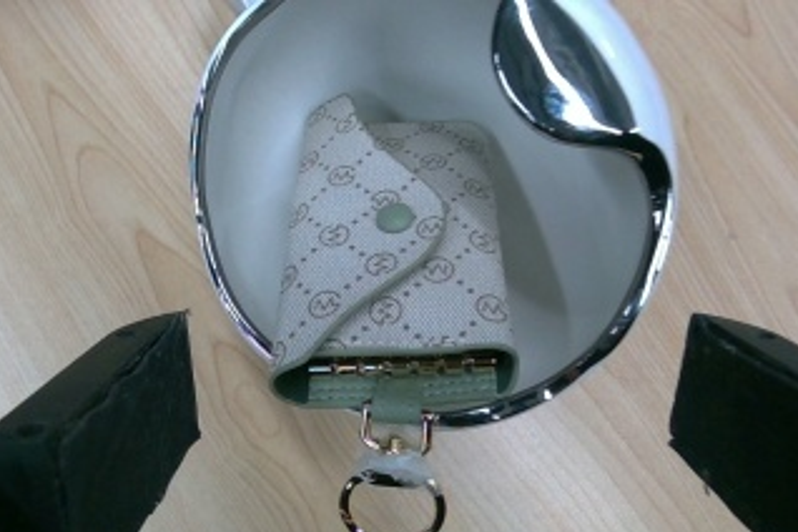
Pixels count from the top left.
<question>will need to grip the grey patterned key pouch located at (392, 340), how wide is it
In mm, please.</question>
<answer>about 60mm</answer>
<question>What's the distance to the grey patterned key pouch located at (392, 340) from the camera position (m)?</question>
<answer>about 0.136m</answer>
